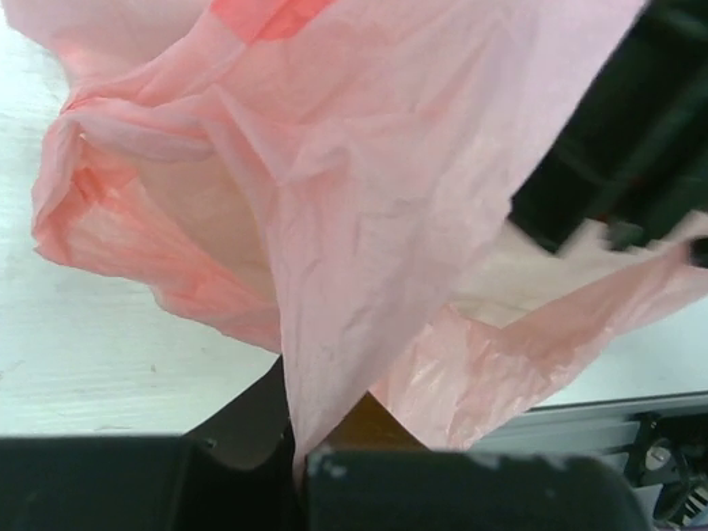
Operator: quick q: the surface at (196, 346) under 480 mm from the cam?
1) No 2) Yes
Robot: 2
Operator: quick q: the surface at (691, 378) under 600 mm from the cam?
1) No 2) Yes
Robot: 2
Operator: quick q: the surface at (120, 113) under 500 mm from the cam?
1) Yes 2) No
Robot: 1
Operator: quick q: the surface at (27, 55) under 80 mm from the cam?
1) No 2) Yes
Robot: 1
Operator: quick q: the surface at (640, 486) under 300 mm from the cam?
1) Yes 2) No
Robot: 2
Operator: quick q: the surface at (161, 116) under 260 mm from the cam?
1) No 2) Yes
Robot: 2
